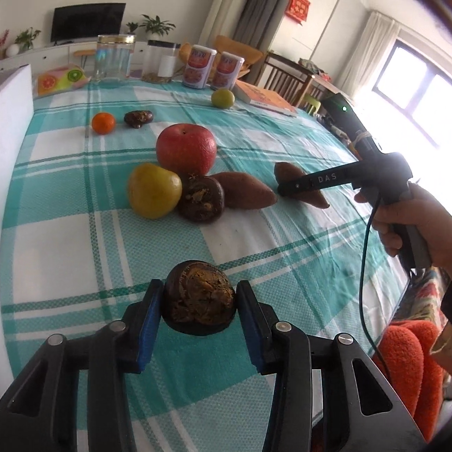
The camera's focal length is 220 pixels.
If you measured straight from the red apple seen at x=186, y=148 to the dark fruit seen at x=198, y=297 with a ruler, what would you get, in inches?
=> About 5.7 in apart.
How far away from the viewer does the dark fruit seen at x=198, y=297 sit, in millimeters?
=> That's 100 mm.
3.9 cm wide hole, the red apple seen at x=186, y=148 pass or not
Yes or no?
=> no
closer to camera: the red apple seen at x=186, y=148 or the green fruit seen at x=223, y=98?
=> The red apple is the nearer one.
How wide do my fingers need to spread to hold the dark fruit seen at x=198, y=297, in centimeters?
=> Approximately 3.6 cm.
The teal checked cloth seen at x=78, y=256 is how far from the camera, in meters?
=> It's 0.154 m away.
